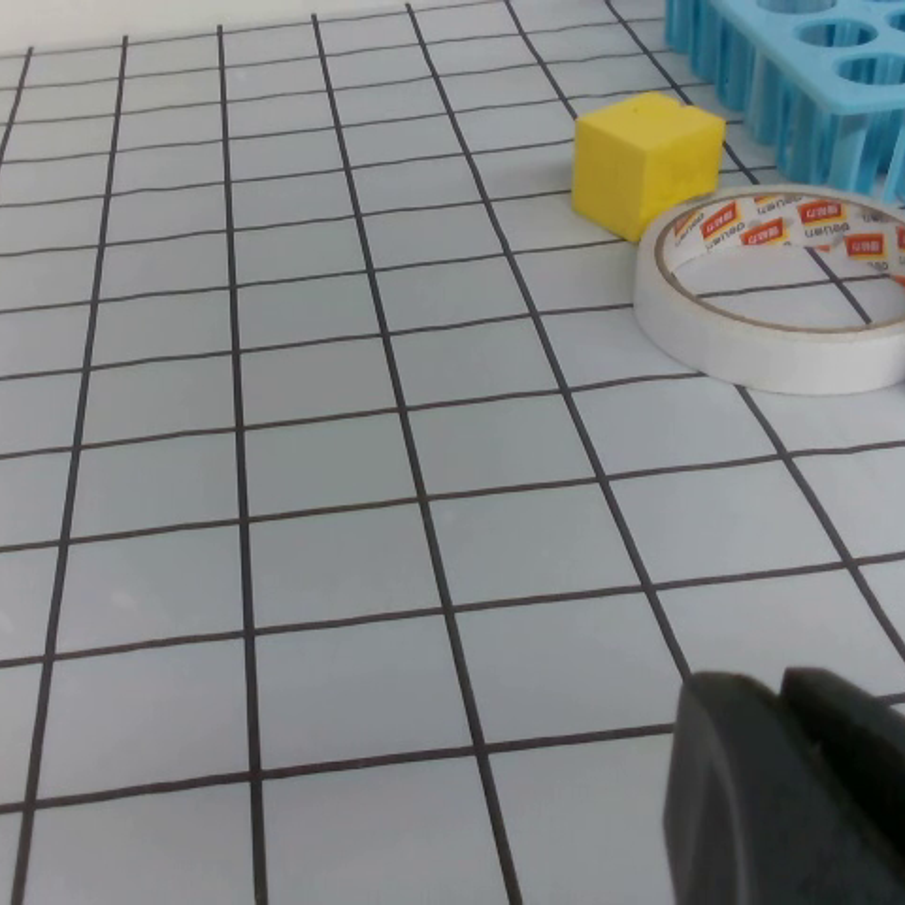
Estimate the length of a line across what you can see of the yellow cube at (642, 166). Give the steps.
Physical span ~ 5.0 cm
Opposite edges: (575, 161), (719, 172)
Apparent span = sqrt((719 - 575)**2 + (172 - 161)**2) = 144 px
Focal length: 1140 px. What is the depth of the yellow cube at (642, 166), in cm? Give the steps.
Depth = focal length * physical span / apparent span = 1140 * 5.0 / 144 = 39.6 cm
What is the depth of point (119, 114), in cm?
54.3
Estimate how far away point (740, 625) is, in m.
0.275
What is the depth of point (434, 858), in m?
0.234
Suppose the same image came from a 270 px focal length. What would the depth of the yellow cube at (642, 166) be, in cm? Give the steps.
Depth = focal length * physical span / apparent span = 270 * 5.0 / 144 = 9.4 cm
